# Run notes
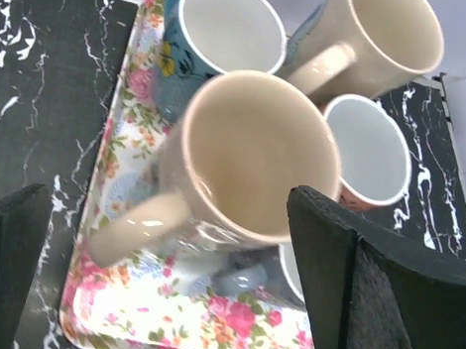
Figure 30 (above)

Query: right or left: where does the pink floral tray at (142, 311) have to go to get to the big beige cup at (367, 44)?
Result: right
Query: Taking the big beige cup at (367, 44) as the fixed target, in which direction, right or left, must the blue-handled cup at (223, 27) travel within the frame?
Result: right
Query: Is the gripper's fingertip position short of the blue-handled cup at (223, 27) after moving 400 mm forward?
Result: no
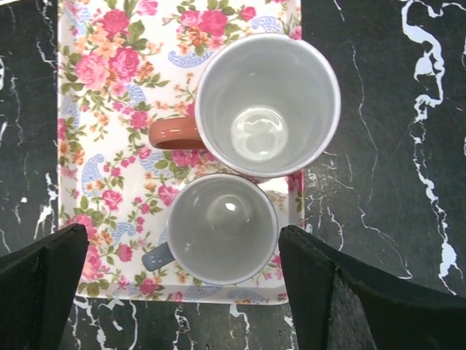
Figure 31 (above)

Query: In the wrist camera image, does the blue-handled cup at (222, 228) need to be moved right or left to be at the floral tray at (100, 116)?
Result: left
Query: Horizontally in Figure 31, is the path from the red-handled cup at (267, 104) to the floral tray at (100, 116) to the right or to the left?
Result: left
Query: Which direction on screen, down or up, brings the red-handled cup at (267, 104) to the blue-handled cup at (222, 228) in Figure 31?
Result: down
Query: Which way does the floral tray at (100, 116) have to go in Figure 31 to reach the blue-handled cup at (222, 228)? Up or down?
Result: down
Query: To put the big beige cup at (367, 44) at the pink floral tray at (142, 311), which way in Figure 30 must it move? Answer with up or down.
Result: down
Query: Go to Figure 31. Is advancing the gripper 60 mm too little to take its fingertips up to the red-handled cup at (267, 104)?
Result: yes
